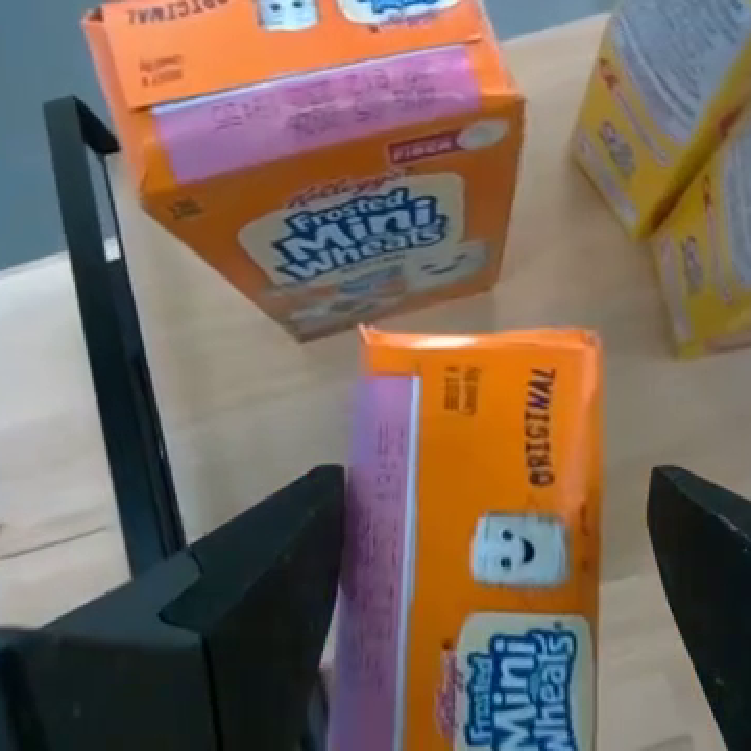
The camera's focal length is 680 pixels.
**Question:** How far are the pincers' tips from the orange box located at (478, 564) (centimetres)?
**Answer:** Roughly 1.9 centimetres

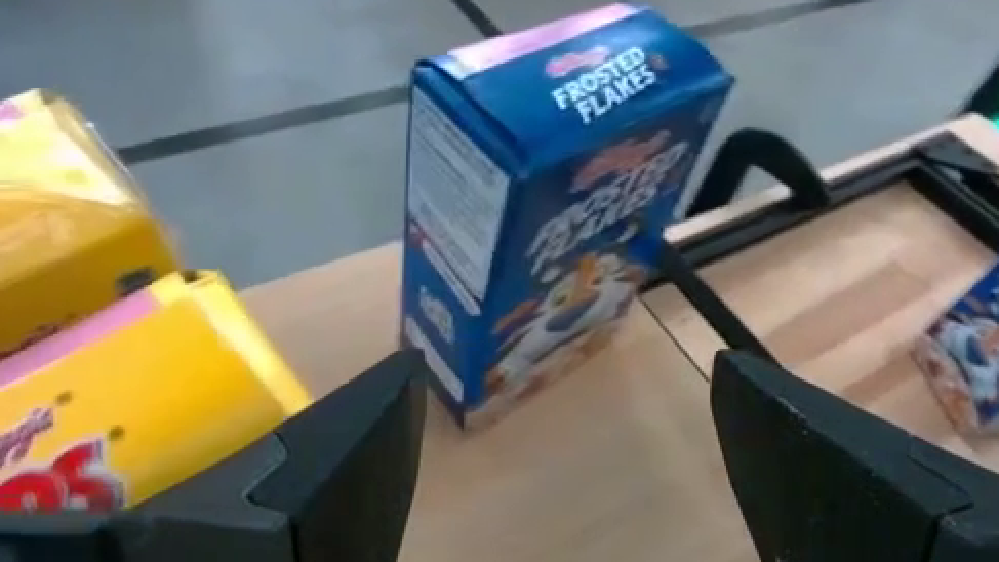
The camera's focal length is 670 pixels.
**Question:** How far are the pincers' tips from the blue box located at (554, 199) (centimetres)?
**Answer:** Roughly 5.4 centimetres

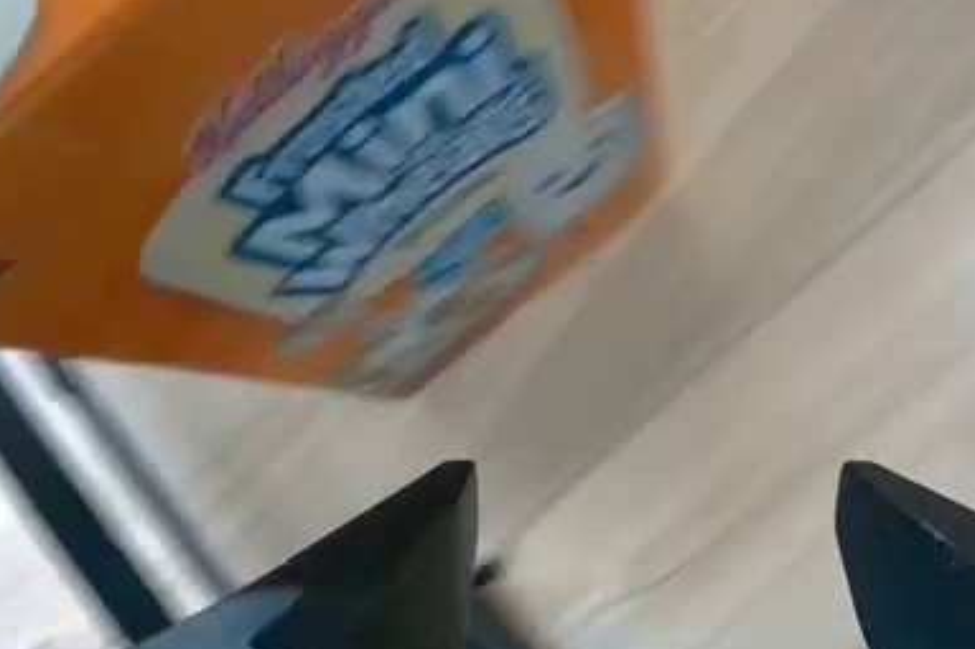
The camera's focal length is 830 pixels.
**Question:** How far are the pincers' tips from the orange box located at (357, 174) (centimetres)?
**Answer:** Roughly 5.7 centimetres

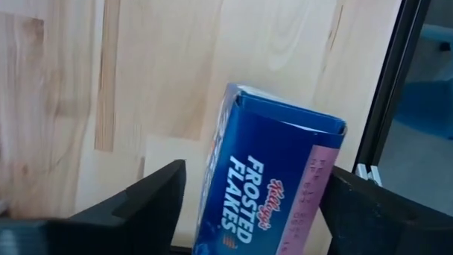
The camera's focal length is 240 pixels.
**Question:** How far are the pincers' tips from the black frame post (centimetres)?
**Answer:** Roughly 17.0 centimetres

